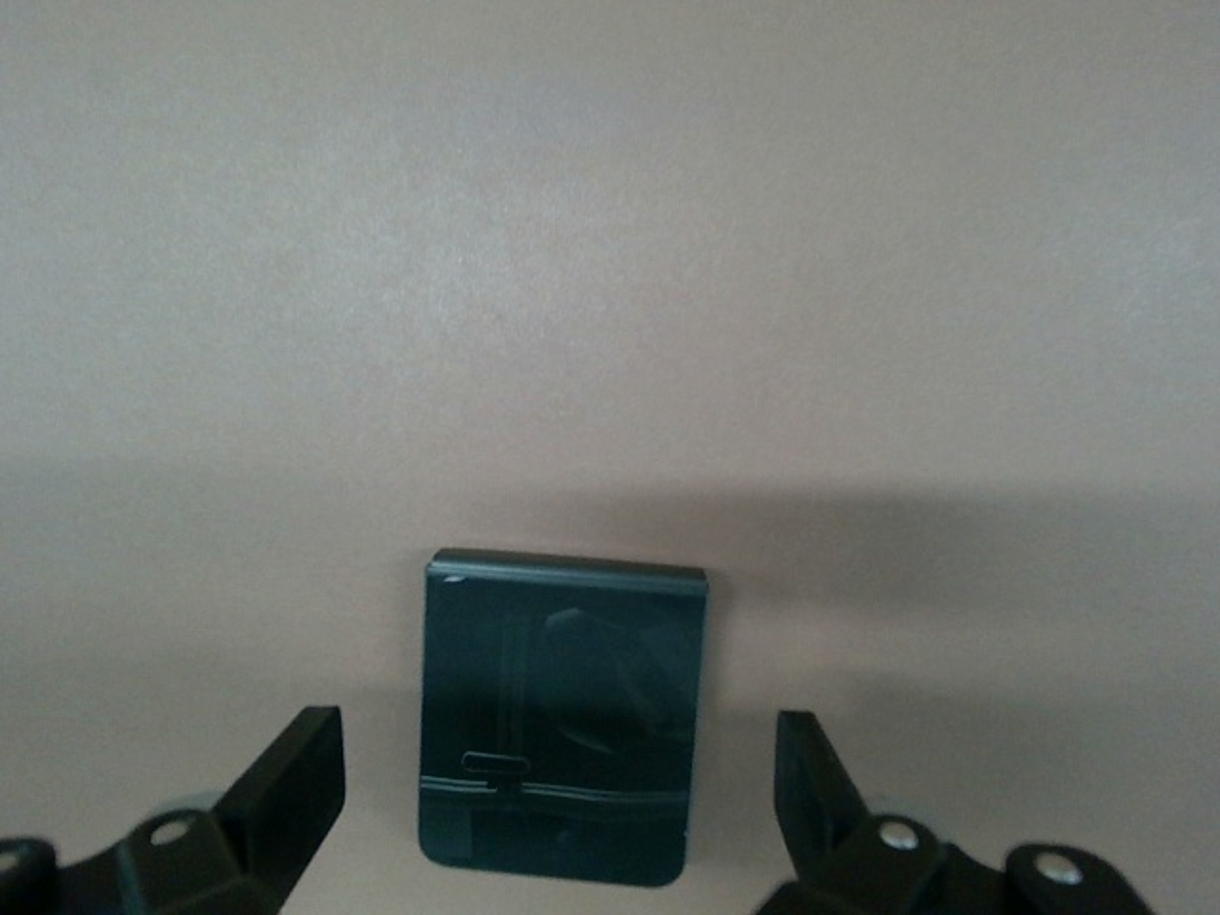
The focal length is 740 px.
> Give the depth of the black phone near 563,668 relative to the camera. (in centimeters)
Estimated at 18.9 cm.
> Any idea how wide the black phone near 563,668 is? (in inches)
Probably around 2.8 in.
